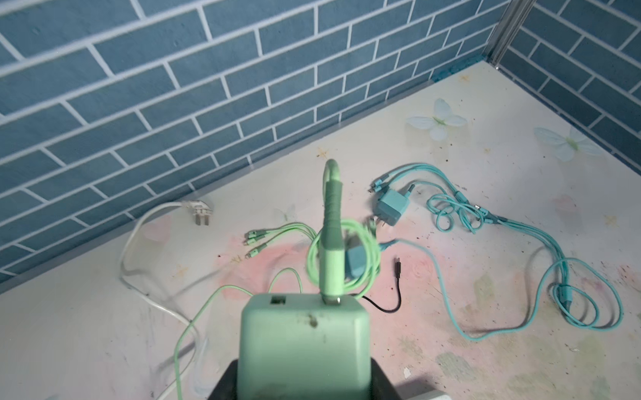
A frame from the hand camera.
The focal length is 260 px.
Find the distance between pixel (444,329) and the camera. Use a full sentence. Looking through the camera, pixel (444,329) is about 37.1 cm away.
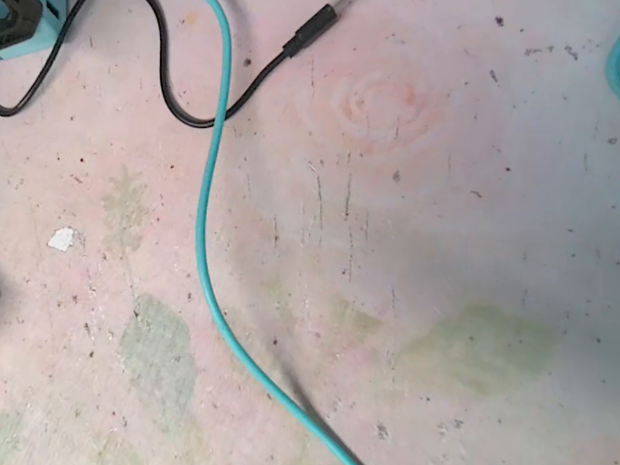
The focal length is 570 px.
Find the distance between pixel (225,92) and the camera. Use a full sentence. Looking through the camera, pixel (225,92) is about 23.2 cm away.
